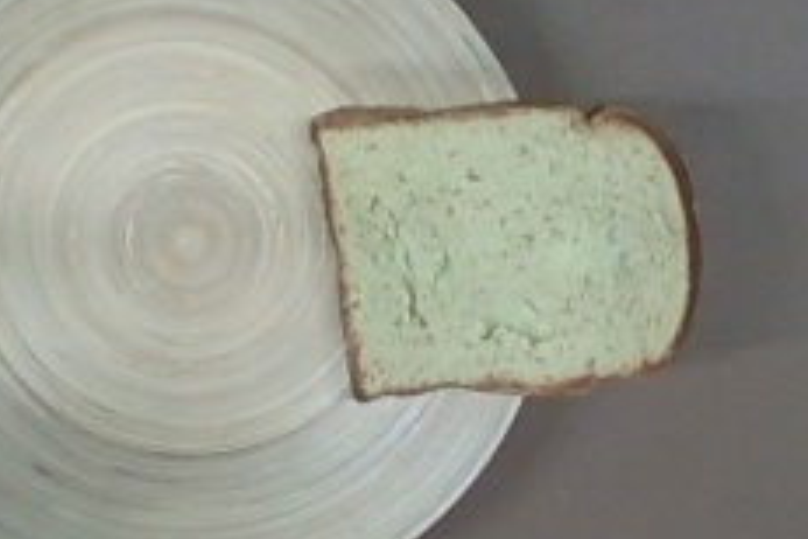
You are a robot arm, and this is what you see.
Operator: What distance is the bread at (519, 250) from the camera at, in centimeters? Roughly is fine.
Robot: approximately 51 cm
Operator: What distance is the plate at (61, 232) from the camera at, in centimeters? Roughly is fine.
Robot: approximately 56 cm
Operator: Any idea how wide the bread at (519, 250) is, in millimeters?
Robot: approximately 139 mm
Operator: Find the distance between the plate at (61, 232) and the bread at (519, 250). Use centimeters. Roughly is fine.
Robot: approximately 19 cm
